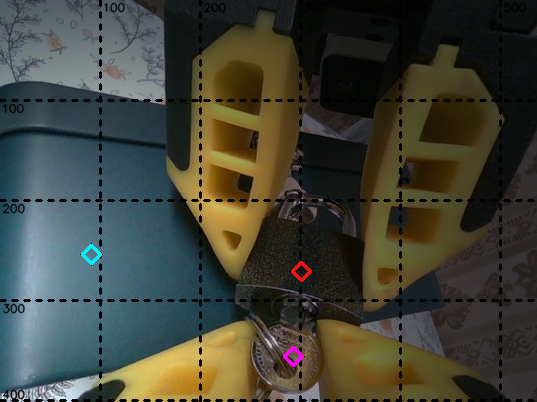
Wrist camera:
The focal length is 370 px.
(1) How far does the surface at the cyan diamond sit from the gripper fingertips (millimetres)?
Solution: 54
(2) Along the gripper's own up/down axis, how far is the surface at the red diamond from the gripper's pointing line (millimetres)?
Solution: up 19
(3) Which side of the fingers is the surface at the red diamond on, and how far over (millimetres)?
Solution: right 3
